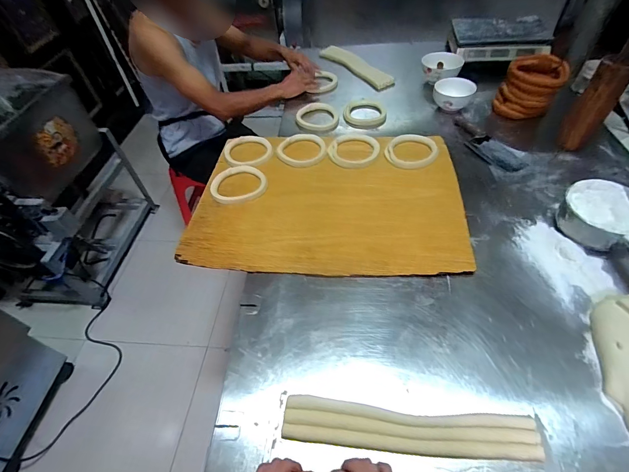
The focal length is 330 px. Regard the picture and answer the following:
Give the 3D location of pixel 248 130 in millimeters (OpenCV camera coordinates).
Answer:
(-310, -491, 1526)

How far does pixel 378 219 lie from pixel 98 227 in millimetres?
1968

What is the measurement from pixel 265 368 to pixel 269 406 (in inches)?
2.59

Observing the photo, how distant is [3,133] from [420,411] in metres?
1.751

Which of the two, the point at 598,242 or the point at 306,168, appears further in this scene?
the point at 306,168

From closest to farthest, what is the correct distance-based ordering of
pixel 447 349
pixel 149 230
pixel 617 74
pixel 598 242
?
pixel 447 349
pixel 598 242
pixel 617 74
pixel 149 230

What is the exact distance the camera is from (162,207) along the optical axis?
217.4 centimetres

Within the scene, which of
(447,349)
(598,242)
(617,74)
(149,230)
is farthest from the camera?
(149,230)

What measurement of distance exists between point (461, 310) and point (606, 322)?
0.808ft

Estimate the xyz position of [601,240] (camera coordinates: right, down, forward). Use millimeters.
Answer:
(626, 10, 711)

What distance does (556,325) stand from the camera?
0.639 m

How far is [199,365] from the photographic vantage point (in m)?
1.434

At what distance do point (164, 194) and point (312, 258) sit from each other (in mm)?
1759

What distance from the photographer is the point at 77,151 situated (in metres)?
1.518

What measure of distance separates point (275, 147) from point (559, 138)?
866mm

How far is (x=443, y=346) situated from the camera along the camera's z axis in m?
0.626

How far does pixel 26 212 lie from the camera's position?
137.0 cm

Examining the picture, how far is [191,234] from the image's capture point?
82.3 cm

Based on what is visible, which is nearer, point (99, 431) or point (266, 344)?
point (266, 344)

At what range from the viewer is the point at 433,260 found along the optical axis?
2.446ft

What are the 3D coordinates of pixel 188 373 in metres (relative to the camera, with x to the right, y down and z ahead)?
(-0.548, 0.598, 1.419)

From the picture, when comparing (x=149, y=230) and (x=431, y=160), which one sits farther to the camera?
(x=149, y=230)

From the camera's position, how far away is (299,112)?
121.7 centimetres
